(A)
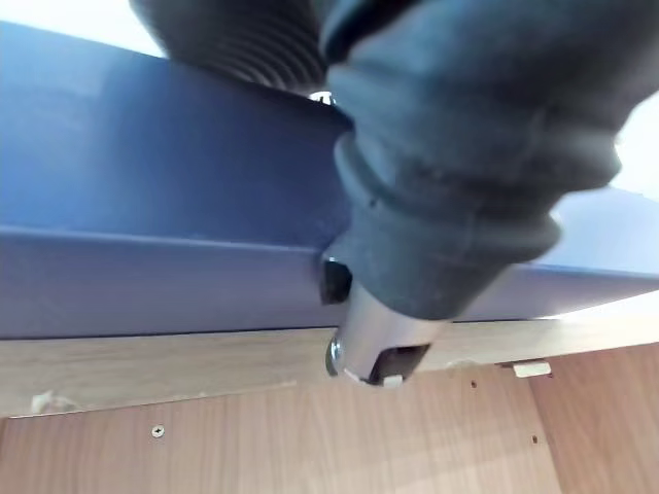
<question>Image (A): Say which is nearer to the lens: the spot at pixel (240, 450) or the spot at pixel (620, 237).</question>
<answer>The spot at pixel (620, 237).</answer>
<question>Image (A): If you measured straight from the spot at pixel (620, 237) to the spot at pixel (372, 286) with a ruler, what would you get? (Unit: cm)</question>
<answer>12.6 centimetres.</answer>
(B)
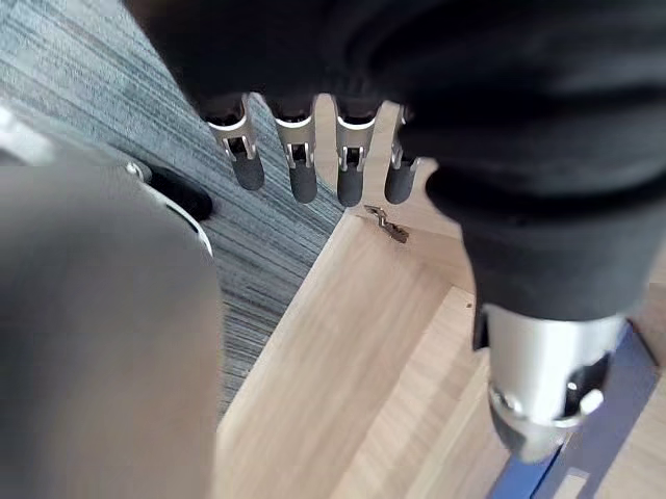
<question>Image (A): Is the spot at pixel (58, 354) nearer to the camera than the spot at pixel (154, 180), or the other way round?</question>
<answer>The spot at pixel (154, 180).</answer>
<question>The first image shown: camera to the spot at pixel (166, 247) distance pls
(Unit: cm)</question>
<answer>6.1 centimetres.</answer>
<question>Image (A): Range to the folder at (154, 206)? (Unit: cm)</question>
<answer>6.1 centimetres.</answer>
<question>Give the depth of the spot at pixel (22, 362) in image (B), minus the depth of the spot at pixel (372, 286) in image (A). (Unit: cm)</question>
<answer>3.6 centimetres.</answer>
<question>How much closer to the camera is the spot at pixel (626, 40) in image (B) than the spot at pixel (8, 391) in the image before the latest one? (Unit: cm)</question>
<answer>4.4 centimetres.</answer>
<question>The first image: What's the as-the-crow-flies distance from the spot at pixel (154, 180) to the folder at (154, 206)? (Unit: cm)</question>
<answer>0.6 centimetres.</answer>
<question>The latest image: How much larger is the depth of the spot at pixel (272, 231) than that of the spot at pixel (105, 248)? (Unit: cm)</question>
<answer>50.9 centimetres.</answer>
